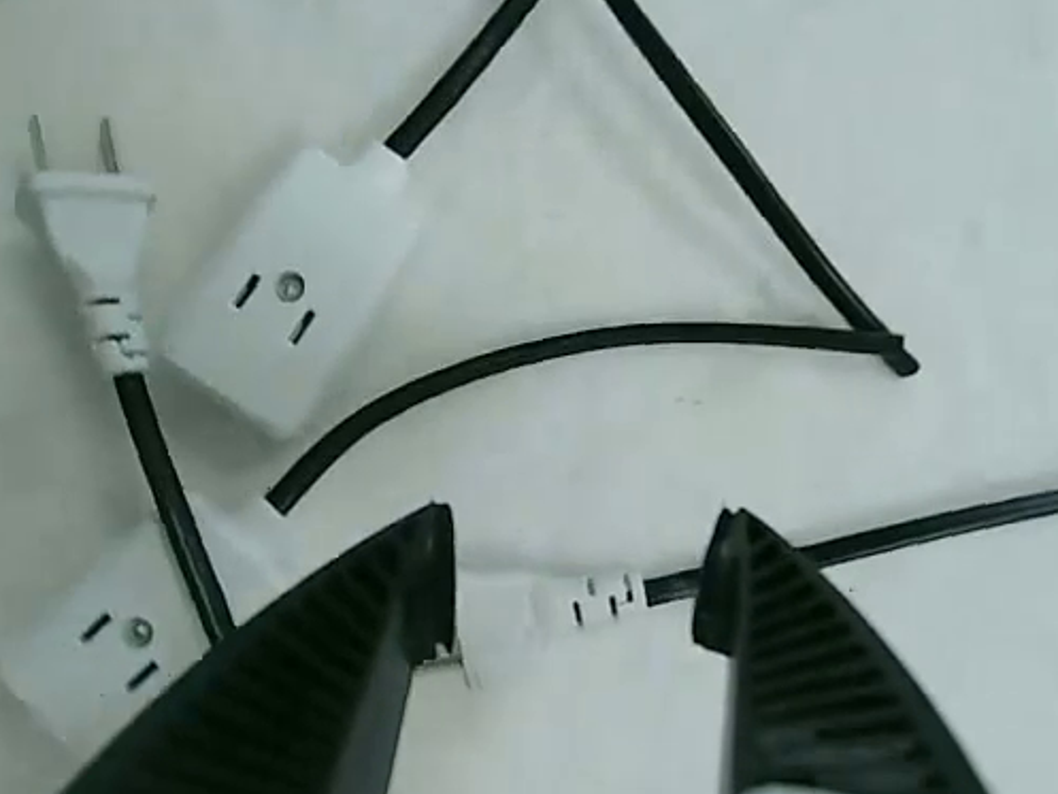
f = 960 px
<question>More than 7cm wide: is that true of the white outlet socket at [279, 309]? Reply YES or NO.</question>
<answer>NO</answer>
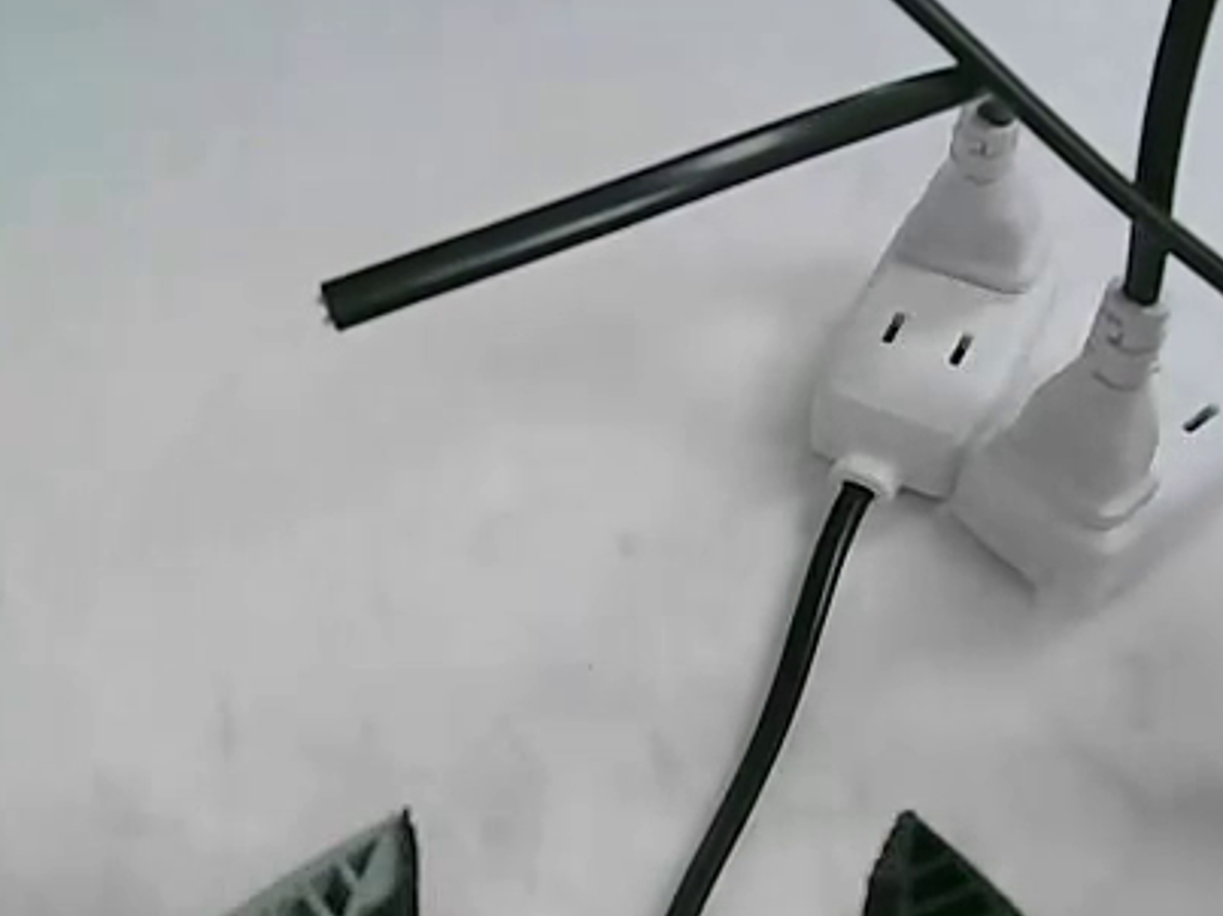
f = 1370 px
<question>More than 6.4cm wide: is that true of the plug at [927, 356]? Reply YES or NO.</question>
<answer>NO</answer>
